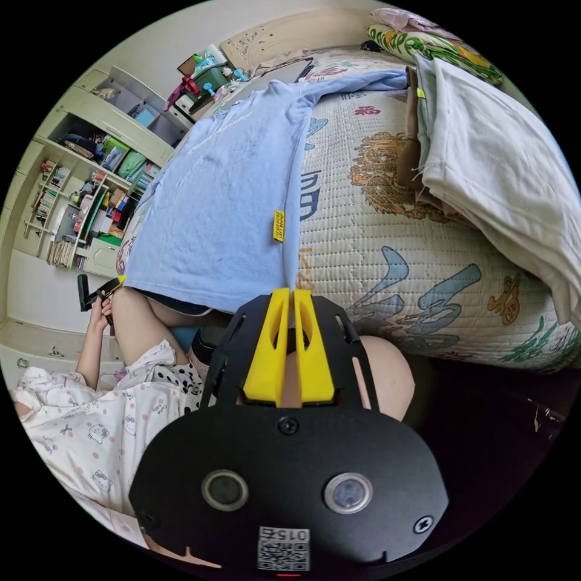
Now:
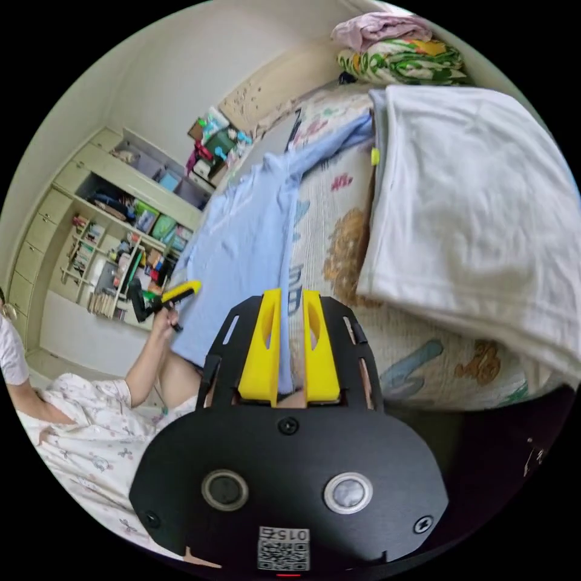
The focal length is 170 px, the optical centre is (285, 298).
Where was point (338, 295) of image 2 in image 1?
[369, 200]
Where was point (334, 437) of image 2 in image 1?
on the gripper
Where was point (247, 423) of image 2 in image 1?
on the gripper
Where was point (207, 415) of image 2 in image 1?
on the gripper
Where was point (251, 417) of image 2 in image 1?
on the gripper
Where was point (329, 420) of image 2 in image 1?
on the gripper
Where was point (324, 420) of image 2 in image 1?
on the gripper
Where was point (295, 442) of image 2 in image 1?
on the gripper
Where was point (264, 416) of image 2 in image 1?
on the gripper
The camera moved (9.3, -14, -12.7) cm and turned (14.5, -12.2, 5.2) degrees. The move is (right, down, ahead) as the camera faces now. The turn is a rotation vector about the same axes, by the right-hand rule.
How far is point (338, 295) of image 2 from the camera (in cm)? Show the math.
Same point in image 1: (369, 200)
Lens distortion: too large to triangulate
Estimated depth ≈ 44.0 cm
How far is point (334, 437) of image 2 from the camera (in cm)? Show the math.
Same point in image 1: it moves with the camera, so can't triangulate
Estimated depth ≈ 4.2 cm
